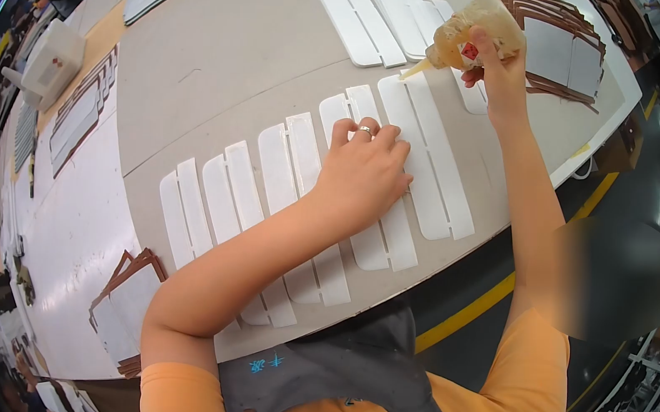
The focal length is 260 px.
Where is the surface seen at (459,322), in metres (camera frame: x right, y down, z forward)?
(0.593, 0.549, 0.998)

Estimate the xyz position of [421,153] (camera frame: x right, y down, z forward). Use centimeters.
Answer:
(11.0, -6.3, 29.0)

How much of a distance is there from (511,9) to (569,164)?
0.287 metres

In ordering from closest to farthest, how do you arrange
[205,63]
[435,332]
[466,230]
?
[466,230] → [205,63] → [435,332]

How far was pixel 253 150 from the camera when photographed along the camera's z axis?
29.8cm

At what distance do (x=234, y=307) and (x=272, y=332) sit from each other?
0.100m

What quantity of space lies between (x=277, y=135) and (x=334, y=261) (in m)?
0.163

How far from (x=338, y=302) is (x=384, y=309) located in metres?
0.221

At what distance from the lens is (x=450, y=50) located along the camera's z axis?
0.205 meters

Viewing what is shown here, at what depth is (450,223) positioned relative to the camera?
0.923 ft

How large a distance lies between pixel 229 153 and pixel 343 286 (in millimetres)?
209

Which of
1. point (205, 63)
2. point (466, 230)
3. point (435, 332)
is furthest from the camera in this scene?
point (435, 332)

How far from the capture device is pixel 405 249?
282 millimetres

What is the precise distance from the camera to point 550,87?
0.285 meters

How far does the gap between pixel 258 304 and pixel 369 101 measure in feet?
0.928

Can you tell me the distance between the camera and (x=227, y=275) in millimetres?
195

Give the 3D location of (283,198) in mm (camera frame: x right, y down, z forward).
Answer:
(-54, -9, 294)

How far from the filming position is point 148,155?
0.304 metres

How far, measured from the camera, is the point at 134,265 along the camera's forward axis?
0.945ft

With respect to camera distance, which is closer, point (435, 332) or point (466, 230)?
point (466, 230)

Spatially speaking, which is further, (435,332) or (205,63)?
(435,332)

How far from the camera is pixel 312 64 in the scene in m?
0.305
